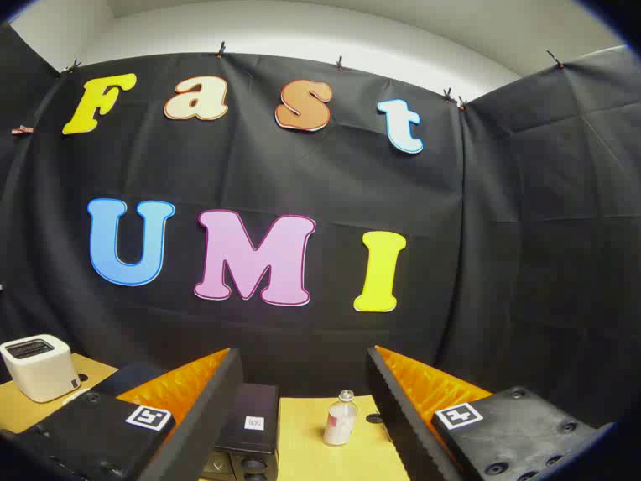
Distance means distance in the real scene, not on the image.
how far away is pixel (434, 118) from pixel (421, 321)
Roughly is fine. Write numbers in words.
Ninety-five centimetres.
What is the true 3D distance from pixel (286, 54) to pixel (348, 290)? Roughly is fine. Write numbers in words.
One hundred thirteen centimetres.
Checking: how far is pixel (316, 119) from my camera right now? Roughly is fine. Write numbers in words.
Eighty-nine centimetres.
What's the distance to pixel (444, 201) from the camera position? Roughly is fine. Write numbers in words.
Ninety-eight centimetres.
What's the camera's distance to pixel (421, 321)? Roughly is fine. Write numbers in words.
Ninety-three centimetres.
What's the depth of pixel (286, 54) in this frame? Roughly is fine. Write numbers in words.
Ninety-one centimetres.
